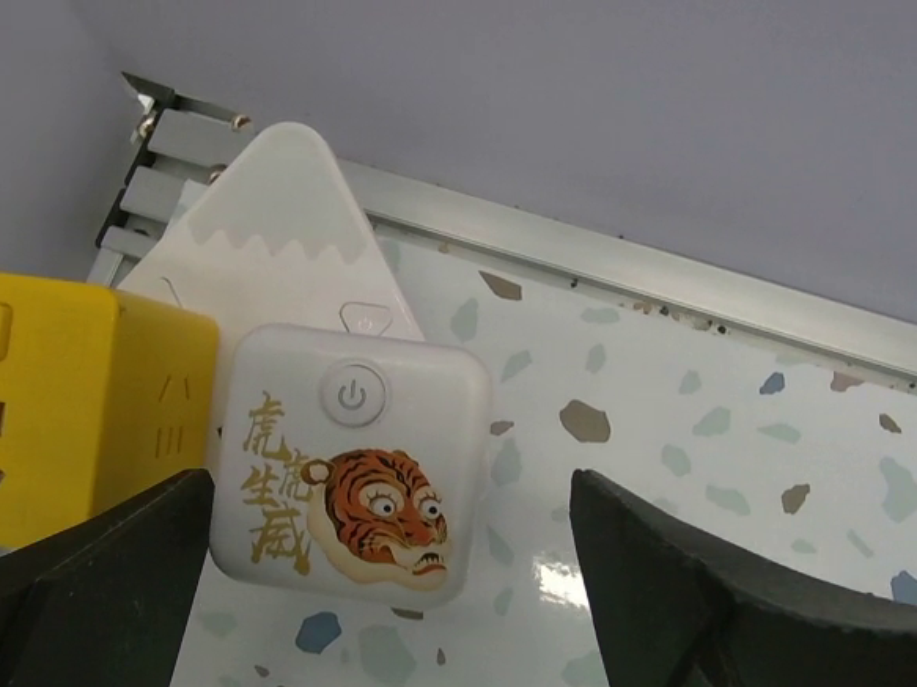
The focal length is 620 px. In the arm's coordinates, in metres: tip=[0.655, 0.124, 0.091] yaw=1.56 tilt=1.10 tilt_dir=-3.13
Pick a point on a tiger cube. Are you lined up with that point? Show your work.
Tiger cube: at (351, 464)
Where the gripper would land if lowered vertically: (389, 483)
Offset right in the image ≈ -0.006 m
Offset up in the image ≈ 0.002 m
Image right, in the arm's axes = (cos(yaw), sin(yaw)) = (cos(1.56), sin(1.56)) = (0.011, 1.000)
Image up, in the arm's axes = (-sin(yaw), cos(yaw)) = (-1.000, 0.011)
Move = offset right × image right + offset up × image up = -0.006 × (0.011, 1.000) + 0.002 × (-1.000, 0.011) = (-0.002, -0.006) m
Target = tip + move = (0.655, 0.124) + (-0.002, -0.006) = (0.653, 0.118) m
Distance to move = √((-0.002)² + (-0.006)²) = 0.006 m
Lined up (within 0.02 m)? 0.006 < 0.02, so yes
